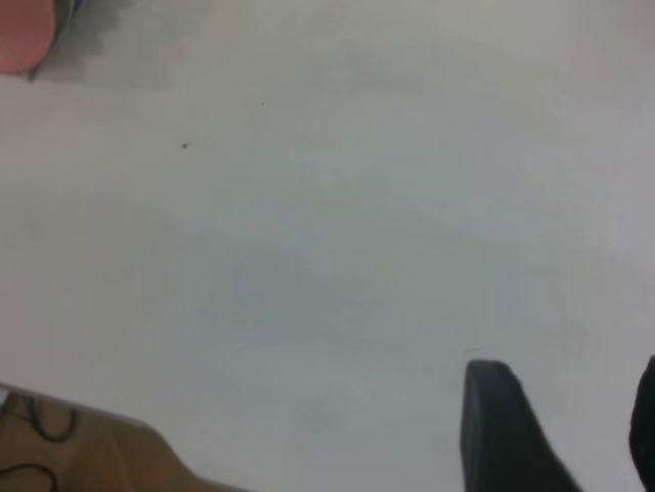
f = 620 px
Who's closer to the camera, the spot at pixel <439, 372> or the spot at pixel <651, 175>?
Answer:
spot at pixel <439, 372>
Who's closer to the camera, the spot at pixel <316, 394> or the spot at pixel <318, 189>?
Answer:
spot at pixel <316, 394>
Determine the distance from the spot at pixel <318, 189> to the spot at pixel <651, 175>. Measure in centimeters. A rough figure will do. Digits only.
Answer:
28
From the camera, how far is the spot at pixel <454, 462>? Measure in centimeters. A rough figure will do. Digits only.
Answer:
42
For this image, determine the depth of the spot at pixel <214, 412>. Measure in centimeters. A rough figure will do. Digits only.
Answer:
45
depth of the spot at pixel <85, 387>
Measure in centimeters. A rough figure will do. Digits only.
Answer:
46
